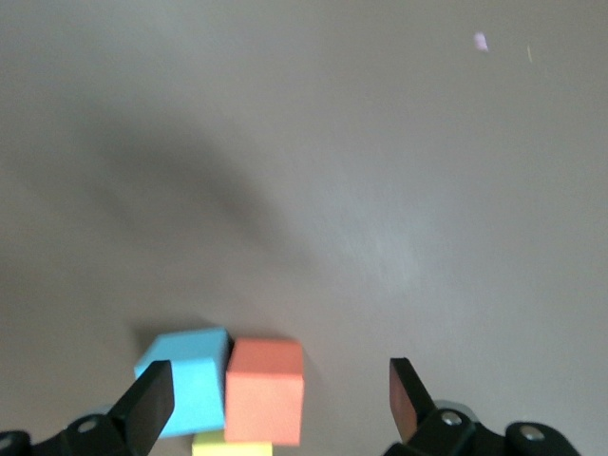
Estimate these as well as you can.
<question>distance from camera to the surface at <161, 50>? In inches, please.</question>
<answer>11.8 in</answer>
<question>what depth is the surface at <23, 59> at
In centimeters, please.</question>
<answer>29.4 cm</answer>
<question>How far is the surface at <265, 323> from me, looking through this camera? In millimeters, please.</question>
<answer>340 mm</answer>
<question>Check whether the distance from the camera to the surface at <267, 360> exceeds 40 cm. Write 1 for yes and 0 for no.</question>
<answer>0</answer>
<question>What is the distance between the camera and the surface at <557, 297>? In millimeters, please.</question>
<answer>355 mm</answer>
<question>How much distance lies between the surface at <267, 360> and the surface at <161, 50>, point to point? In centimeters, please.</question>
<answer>27.1 cm</answer>
